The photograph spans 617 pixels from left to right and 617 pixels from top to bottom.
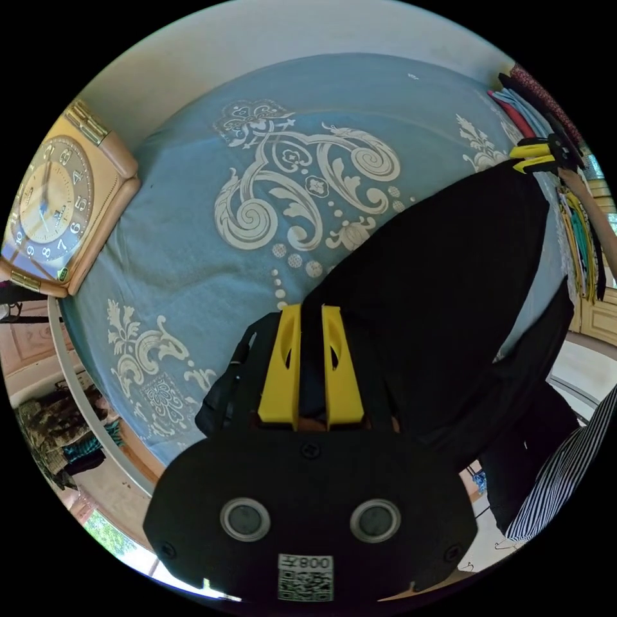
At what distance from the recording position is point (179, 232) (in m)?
0.20

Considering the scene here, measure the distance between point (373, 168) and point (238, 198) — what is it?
183 mm

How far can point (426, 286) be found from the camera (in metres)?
0.20

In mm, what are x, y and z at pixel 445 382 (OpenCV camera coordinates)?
(191, 96, 205)

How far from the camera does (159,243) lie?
7.67 inches

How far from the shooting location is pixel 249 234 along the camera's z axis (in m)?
0.20

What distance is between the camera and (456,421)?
0.682 feet

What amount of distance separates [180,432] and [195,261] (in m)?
0.32

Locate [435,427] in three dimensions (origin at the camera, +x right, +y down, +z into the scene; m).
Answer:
(0.195, 0.178, 0.211)

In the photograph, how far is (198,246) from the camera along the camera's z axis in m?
0.20

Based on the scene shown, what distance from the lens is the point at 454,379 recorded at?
0.665ft

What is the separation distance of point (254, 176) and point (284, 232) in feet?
0.31

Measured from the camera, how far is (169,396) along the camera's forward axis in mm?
234

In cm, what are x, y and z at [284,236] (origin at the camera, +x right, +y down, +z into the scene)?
(-3.4, -9.3, 20.0)

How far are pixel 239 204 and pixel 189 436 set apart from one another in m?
0.40

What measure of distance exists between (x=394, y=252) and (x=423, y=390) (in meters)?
0.19

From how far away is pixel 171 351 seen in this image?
0.22m

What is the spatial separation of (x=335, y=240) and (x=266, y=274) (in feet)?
0.30
